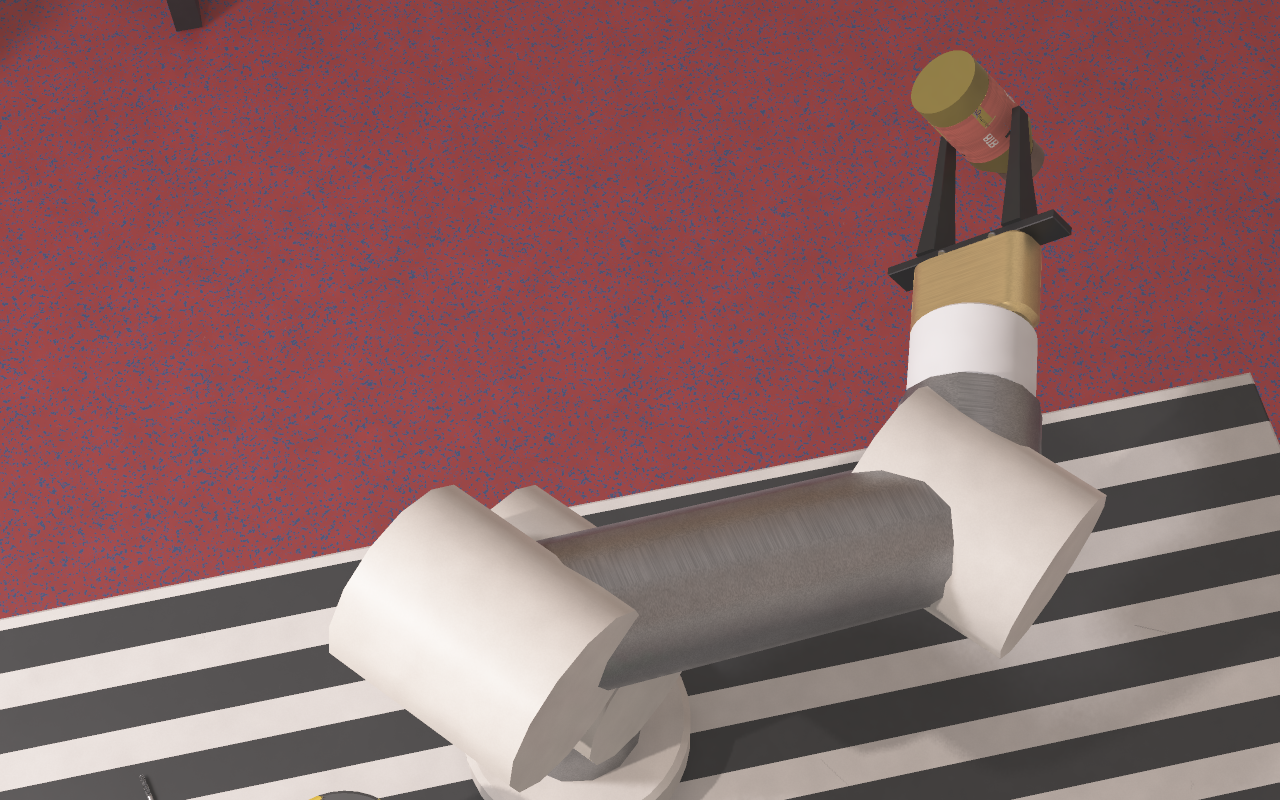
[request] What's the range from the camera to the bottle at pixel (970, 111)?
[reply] It's about 127 cm away.
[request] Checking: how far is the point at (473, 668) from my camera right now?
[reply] Estimated at 99 cm.
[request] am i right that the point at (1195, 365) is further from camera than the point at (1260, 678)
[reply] yes
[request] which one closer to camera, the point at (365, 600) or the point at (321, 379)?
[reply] The point at (365, 600) is nearer.
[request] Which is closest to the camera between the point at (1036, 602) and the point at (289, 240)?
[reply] The closer one is the point at (1036, 602).
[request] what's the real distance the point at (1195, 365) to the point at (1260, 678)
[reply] I get 112 cm.
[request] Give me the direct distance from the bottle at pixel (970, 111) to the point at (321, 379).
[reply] approx 126 cm
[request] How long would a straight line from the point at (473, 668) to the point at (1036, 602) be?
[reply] 33 cm or so.
